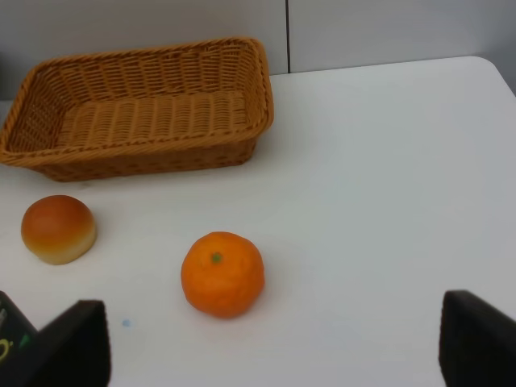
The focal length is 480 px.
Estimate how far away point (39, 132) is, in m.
0.569
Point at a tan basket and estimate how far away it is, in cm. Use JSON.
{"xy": [183, 106], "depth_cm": 62.3}
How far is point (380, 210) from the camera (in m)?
0.489
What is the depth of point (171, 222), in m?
0.504
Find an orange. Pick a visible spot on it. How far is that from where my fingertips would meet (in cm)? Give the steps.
Where the fingertips would meet: pixel (275, 321), depth ≈ 12.0 cm
Orange: pixel (222, 277), depth ≈ 39.4 cm
Forward = object depth - fingertip depth = 39.4 - 12.0 = 27.4 cm
Right of the fingertips ≈ -3.2 cm
Down from the fingertips ≈ 3.5 cm
Total distance = sqrt(forward^2 + right^2 + down^2) = sqrt(27.4^2 + (-3.2)^2 + 3.5^2) = 27.8 cm
